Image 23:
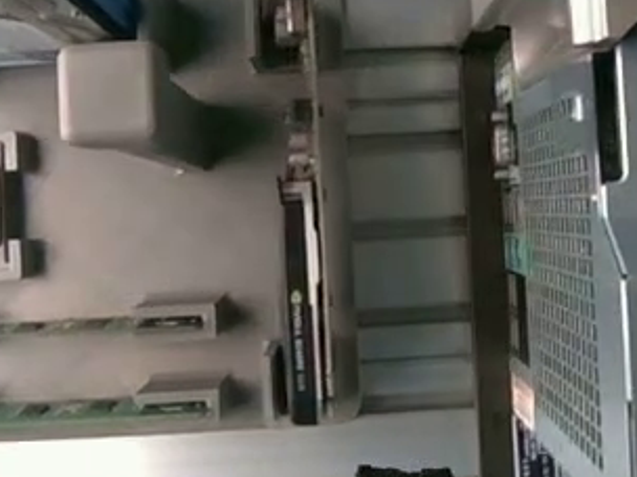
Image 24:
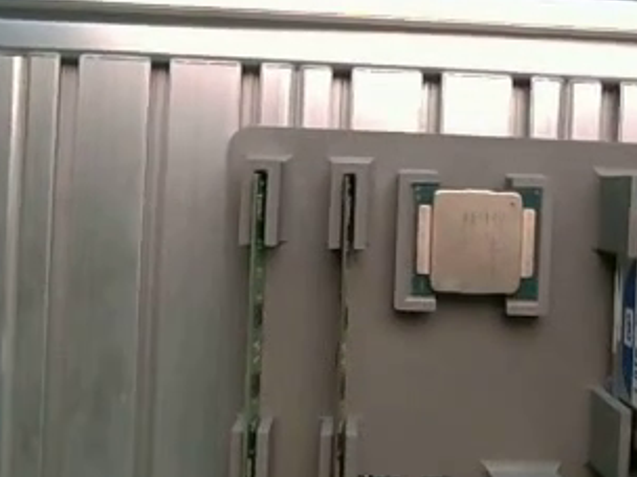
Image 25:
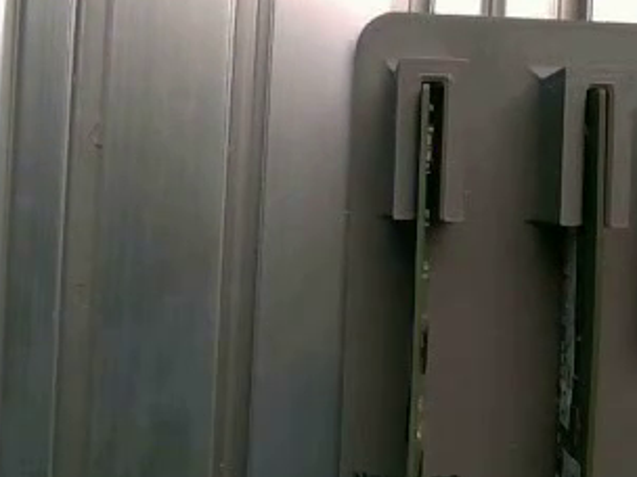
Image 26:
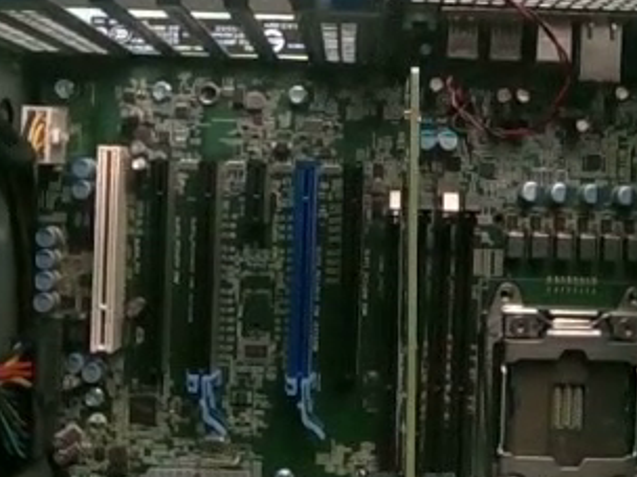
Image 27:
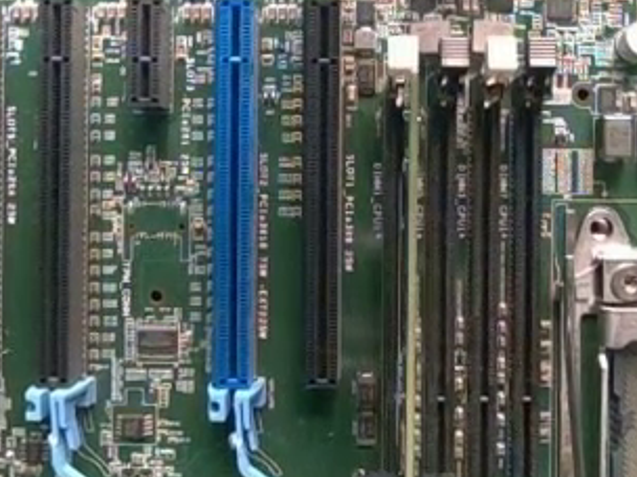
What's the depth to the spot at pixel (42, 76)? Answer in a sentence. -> The camera is 7.7 inches from the spot at pixel (42, 76).
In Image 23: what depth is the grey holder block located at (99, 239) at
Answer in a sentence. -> The camera is 14.8 inches from the grey holder block located at (99, 239).
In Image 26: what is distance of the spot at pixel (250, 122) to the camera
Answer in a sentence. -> It's roughly 14.1 inches from the lens.
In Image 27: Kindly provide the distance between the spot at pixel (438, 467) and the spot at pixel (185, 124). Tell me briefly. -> About 4.0 inches, straight-line.
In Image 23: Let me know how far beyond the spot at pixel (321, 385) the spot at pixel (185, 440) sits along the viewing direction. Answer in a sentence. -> It's 2.9 inches deeper.
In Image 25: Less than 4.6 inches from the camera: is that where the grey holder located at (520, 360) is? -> No.
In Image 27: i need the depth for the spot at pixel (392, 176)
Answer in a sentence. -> The depth is 7.8 inches.
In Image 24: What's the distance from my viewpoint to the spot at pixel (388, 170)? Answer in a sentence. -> The camera is 13.9 inches from the spot at pixel (388, 170).
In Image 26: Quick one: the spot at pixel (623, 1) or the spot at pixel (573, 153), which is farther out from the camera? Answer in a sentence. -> The spot at pixel (573, 153) sits farther back.
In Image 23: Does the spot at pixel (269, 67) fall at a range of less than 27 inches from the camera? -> Yes.
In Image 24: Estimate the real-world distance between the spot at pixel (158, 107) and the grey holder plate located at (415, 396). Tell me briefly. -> Close to 6.6 inches.
